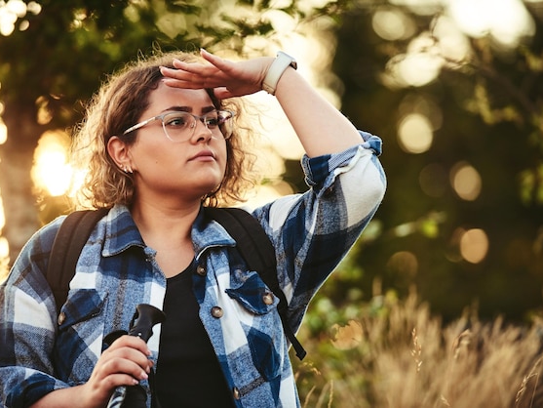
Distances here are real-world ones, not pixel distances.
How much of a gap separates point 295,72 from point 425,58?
5.99 metres

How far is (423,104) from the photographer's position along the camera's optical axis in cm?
4135

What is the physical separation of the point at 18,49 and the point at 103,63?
1.67 feet

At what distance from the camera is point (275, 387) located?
476 centimetres

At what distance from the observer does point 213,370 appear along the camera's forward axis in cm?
471

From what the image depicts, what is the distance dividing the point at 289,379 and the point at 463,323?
446 centimetres

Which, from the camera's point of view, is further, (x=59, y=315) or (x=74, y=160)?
(x=74, y=160)

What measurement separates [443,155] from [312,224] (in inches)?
1436

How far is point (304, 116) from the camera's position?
15.8 feet

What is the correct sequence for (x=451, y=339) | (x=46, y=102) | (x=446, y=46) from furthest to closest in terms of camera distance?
(x=446, y=46)
(x=451, y=339)
(x=46, y=102)

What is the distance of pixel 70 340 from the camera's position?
4686 millimetres

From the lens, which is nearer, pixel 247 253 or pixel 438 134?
pixel 247 253

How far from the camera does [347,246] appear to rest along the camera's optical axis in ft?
15.8

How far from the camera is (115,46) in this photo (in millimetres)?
6783

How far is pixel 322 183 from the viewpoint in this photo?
4.69m

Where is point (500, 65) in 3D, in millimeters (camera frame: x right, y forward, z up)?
(5328, 35984, 3208)

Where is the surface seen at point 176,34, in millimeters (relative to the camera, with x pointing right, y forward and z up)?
(-441, 7200, 788)

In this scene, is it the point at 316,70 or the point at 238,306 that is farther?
the point at 316,70

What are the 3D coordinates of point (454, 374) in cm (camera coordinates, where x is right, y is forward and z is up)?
(103, 870, -96)

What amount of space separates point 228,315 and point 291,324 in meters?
0.38

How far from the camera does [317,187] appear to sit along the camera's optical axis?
4732 mm

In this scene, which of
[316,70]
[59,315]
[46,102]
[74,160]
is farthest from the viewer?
[316,70]

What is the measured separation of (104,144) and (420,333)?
179 inches
